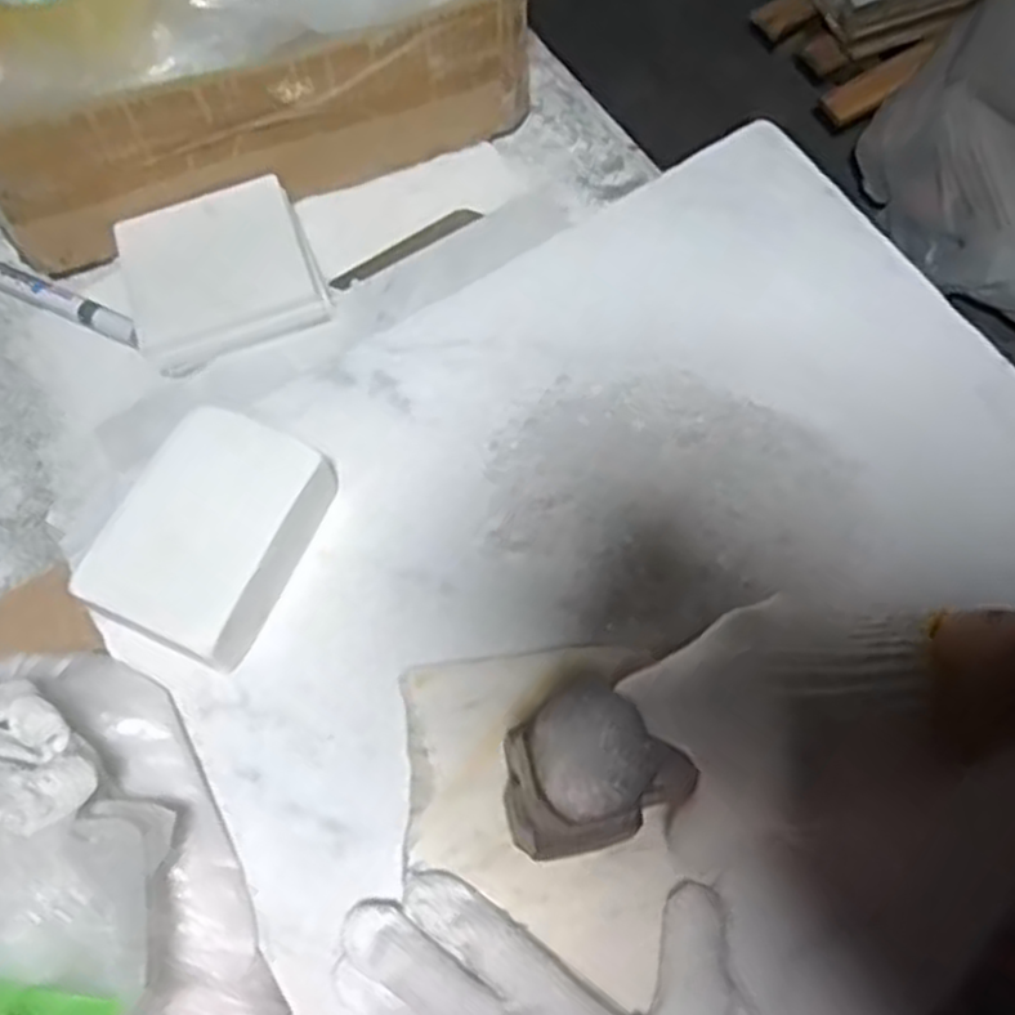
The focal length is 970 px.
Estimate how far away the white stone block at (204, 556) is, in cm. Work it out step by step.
Endpoints: (265, 424), (145, 637)
Physical size ≈ 11.5 cm
Size in pixels = √((265 − 145)² + (637 − 424)²) = 244 px
Distance = focal length × physical size / size in pixels = 970 × 11.5 / 244 = 45.7 cm
